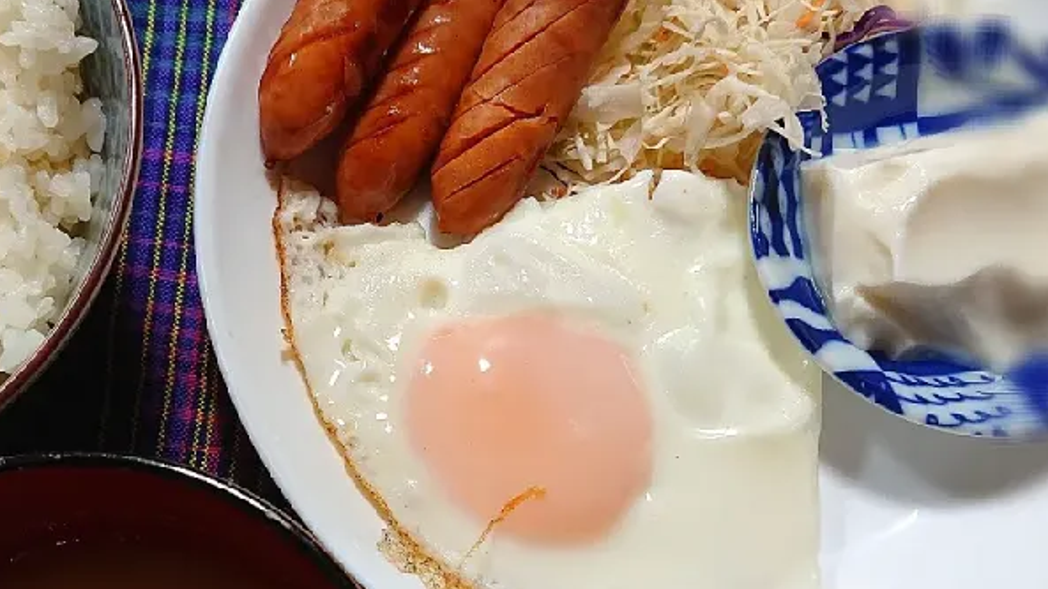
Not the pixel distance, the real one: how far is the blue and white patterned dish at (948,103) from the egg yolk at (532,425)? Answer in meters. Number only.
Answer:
0.11
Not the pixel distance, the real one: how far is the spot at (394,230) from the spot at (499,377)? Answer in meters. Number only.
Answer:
0.04
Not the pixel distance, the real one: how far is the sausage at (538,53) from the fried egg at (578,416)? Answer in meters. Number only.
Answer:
0.08
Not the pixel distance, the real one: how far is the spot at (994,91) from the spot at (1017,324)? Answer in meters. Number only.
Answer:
0.05
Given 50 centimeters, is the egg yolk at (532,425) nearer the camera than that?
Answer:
yes
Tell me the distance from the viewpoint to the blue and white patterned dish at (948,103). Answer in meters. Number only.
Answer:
0.31
